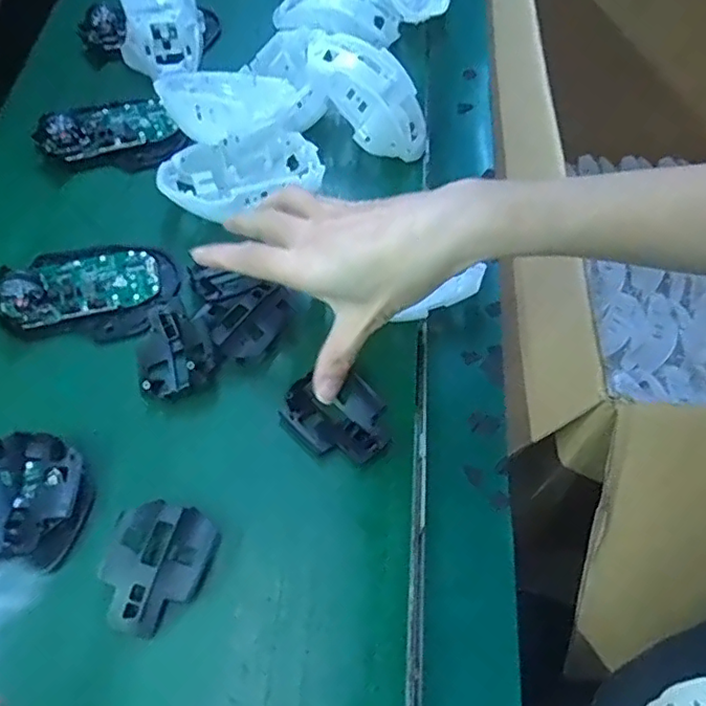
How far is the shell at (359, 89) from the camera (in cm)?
46.3
